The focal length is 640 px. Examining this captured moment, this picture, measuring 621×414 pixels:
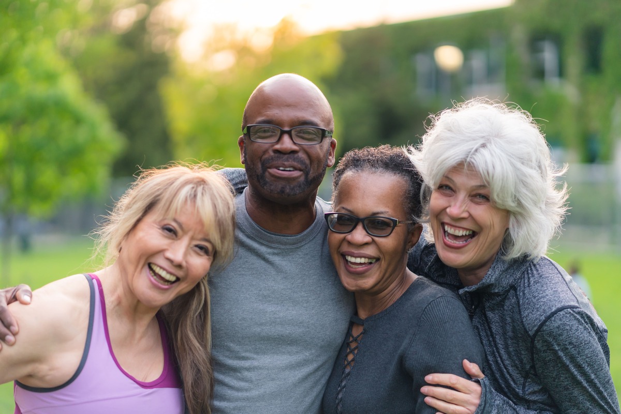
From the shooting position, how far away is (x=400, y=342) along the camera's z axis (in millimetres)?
3025

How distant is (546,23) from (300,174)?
82.9 feet

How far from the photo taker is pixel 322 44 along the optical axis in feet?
73.0

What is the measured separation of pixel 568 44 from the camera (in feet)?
83.8

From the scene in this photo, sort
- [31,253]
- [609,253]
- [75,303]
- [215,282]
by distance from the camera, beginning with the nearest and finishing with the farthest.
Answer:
[75,303] → [215,282] → [609,253] → [31,253]

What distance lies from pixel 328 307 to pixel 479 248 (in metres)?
0.84

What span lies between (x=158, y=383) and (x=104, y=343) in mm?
335

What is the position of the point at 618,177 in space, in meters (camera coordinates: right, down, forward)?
(10.93, -1.06, 22.77)

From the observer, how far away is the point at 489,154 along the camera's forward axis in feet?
10.0

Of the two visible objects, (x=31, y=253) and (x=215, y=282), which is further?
(x=31, y=253)

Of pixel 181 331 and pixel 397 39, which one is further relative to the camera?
pixel 397 39

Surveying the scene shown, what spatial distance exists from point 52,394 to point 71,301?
40 centimetres

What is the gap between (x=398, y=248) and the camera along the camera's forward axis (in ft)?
10.7

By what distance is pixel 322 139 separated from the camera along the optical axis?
3.50 m

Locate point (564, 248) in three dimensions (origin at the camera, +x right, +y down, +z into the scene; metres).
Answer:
(8.88, 1.44, 22.45)

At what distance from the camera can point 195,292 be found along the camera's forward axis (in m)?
3.23

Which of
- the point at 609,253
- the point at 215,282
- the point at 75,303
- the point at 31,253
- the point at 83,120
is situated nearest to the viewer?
the point at 75,303

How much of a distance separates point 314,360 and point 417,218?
908mm

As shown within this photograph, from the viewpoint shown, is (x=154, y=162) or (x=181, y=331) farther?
(x=154, y=162)

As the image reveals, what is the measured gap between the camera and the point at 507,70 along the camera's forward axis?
94.2 feet

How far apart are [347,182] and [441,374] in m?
1.07

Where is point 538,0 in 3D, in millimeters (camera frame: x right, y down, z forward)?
(9062, -8198, 25516)

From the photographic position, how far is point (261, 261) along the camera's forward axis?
3.43m
